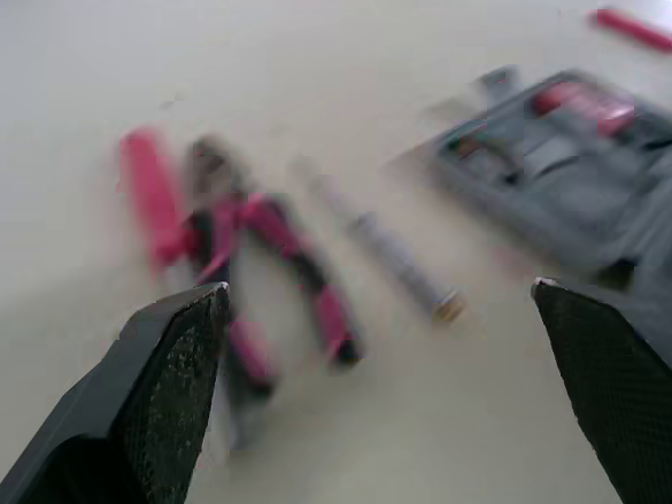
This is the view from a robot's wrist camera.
Find the depth of the spot at pixel [651, 330].
=> Looks like 6.8 centimetres.
the depth at the spot at pixel [579, 328]?
=> The depth is 8.4 centimetres.
camera to the spot at pixel [636, 196] distance pls
=> Depth: 29.2 centimetres.
Could you estimate how far the spot at pixel [508, 176] is from the camera?
=> It's about 29.7 centimetres away.
I'm trying to figure out if the spot at pixel [500, 212] or the spot at pixel [650, 122] is closer to the camera. Which?
=> It's the spot at pixel [500, 212].
Camera distance of the spot at pixel [558, 111]?
=> Somewhere near 36.2 centimetres.
